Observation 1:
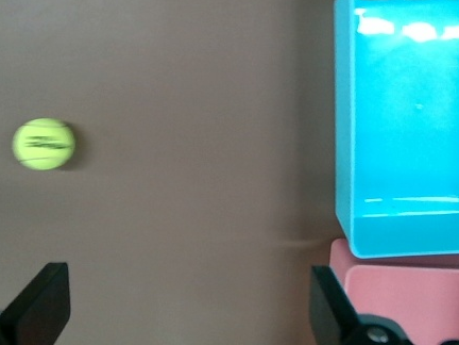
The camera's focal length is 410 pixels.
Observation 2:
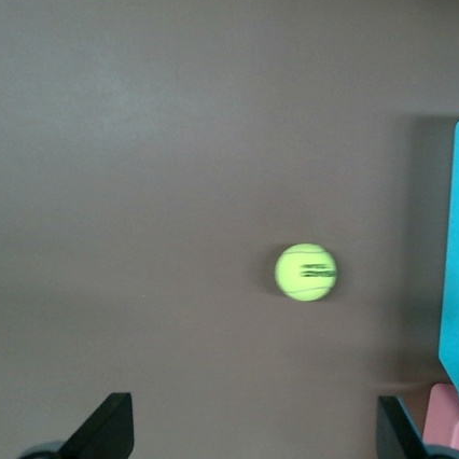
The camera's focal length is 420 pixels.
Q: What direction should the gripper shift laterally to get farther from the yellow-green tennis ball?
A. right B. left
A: B
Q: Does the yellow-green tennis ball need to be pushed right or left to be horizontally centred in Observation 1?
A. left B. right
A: B
